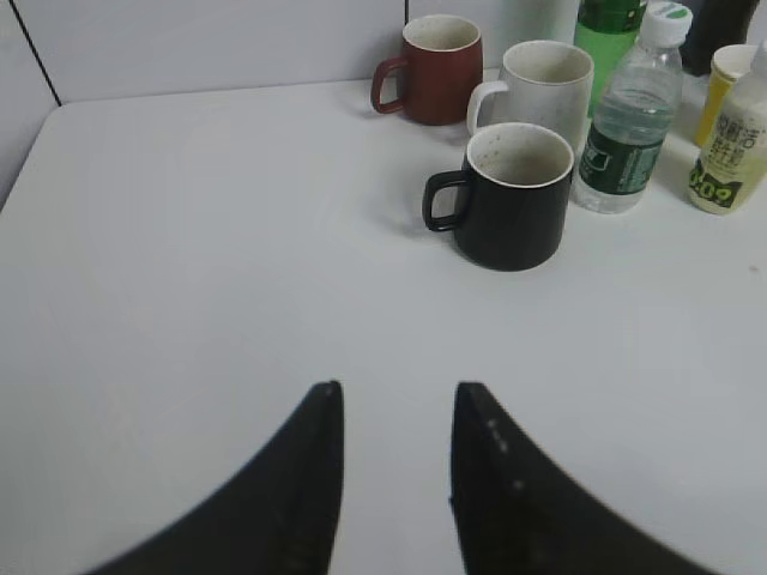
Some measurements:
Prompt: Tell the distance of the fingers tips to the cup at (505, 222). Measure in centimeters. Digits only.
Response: 34.2

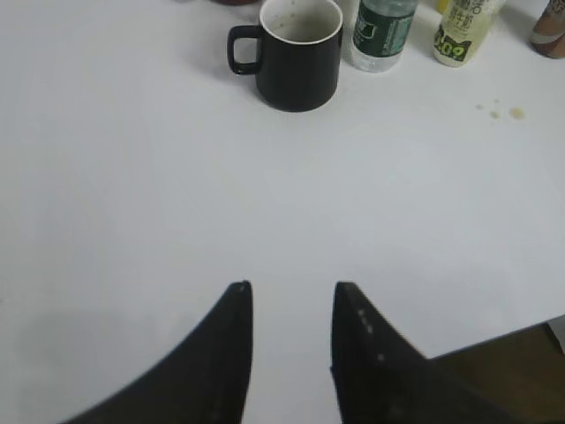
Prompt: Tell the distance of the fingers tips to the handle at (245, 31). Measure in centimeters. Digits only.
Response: 35.8

